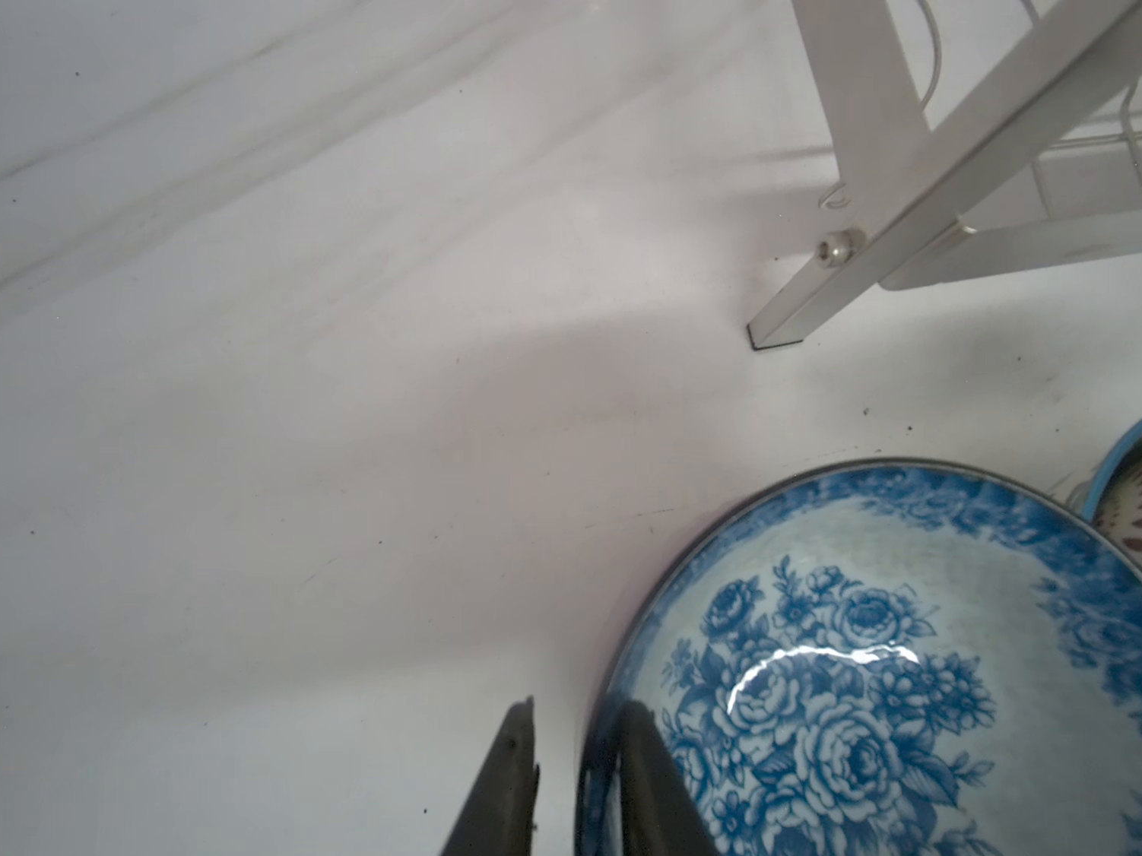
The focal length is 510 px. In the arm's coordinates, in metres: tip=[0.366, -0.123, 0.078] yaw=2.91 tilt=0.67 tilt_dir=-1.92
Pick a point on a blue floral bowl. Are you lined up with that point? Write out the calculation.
Blue floral bowl: at (923, 711)
Going straight down, the gripper lands at: (574, 740)
Error right in the picture ≈ 0.080 m
Error up in the picture ≈ -0.002 m
Picture right, in the arm's axes = (cos(yaw), sin(yaw)) = (cos(2.91), sin(2.91)) = (-0.973, 0.230)
Picture up, in the arm's axes = (-sin(yaw), cos(yaw)) = (-0.230, -0.973)
Move = error right * picture right + error up * picture up = 0.080 * (-0.973, 0.230) + (-0.002) * (-0.230, -0.973) = (-0.077, 0.020) m
New position = tip + move = (0.366, -0.123) + (-0.077, 0.020) = (0.289, -0.103) m
Distance to move = sqrt((-0.077)^2 + 0.020^2) = 0.080 m
Lined up (within 0.02 m)? 0.080 >= 0.02, so no
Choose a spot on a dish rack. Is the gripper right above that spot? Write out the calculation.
Dish rack: at (899, 229)
Going straight down, the gripper lands at: (574, 740)
Error right in the picture ≈ 0.074 m
Error up in the picture ≈ 0.099 m
Picture right, in the arm's axes = (cos(yaw), sin(yaw)) = (cos(2.91), sin(2.91)) = (-0.973, 0.230)
Picture up, in the arm's axes = (-sin(yaw), cos(yaw)) = (-0.230, -0.973)
Move = error right * picture right + error up * picture up = 0.074 * (-0.973, 0.230) + 0.099 * (-0.230, -0.973) = (-0.095, -0.079) m
New position = tip + move = (0.366, -0.123) + (-0.095, -0.079) = (0.271, -0.202) m
Distance to move = sqrt((-0.095)^2 + (-0.079)^2) = 0.124 m
Lined up (within 0.02 m)? 0.124 >= 0.02, so no
